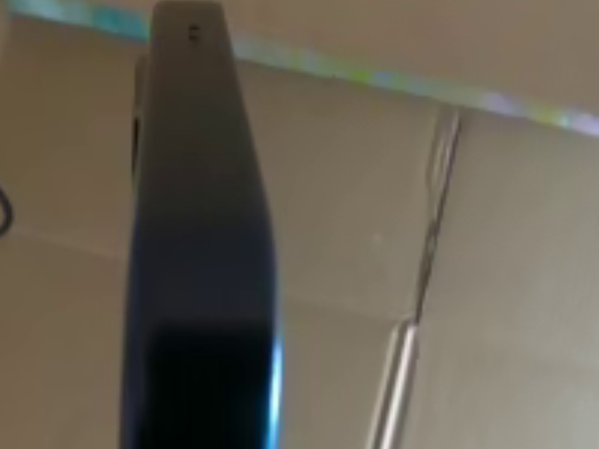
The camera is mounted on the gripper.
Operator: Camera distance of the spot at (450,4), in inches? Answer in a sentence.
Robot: The camera is separated from the spot at (450,4) by 28.8 inches.
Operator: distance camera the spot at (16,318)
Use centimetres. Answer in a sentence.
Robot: In camera coordinates, the spot at (16,318) has a depth of 90.5 centimetres.
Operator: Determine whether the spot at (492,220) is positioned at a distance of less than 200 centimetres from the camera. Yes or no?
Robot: yes
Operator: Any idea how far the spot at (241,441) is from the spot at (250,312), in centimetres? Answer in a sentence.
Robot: A straight line from the spot at (241,441) to the spot at (250,312) would be 0.8 centimetres long.
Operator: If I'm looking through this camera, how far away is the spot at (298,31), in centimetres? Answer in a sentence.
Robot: From where the picture was taken, the spot at (298,31) is about 84.8 centimetres away.
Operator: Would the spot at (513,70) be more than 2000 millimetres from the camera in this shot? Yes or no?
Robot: no
